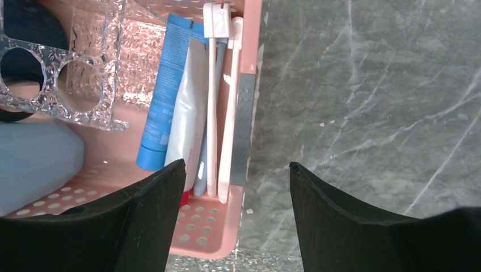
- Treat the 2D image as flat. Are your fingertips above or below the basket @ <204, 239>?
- Above
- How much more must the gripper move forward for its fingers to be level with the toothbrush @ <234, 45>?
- About 11.3 centimetres
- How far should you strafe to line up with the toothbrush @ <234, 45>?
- 0.4 centimetres to the left
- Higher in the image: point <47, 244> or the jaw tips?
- The jaw tips
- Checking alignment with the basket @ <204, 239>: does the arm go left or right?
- Left
